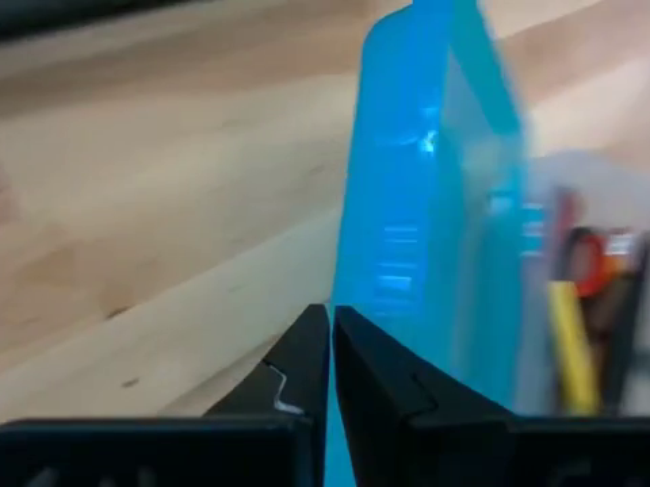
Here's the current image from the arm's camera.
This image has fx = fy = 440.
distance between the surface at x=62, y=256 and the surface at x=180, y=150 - 56 millimeters
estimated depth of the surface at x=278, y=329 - 180 millimeters
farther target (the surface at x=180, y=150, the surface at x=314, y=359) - the surface at x=180, y=150
